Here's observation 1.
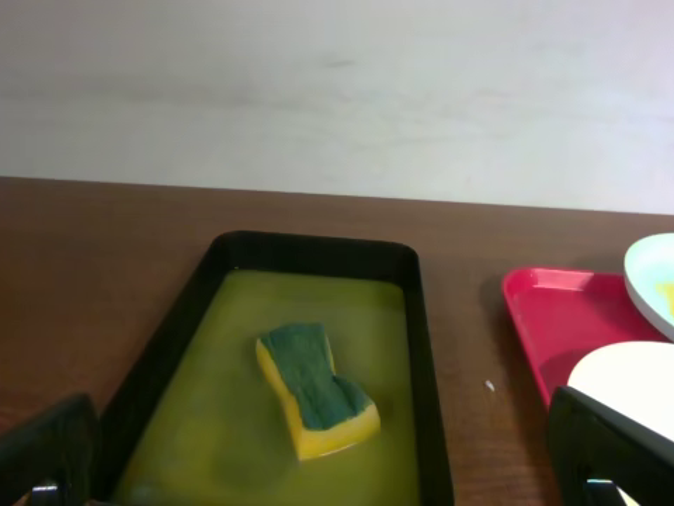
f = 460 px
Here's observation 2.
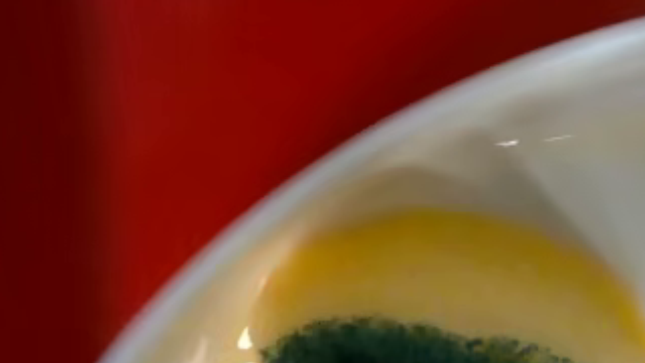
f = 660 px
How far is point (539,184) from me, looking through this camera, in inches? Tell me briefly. Looking through the camera, point (539,184) is about 3.4 inches away.
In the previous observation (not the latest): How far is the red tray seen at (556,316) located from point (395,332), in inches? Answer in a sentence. The distance separating the red tray seen at (556,316) and point (395,332) is roughly 5.9 inches.
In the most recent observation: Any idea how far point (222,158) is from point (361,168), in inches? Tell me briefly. As the crow flies, point (222,158) to point (361,168) is 0.7 inches.
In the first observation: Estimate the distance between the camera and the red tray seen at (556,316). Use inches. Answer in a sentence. Seen from the camera, the red tray seen at (556,316) lies at a depth of 16.1 inches.
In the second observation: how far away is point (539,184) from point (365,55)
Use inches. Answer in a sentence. The direct distance between point (365,55) and point (539,184) works out to 1.1 inches.
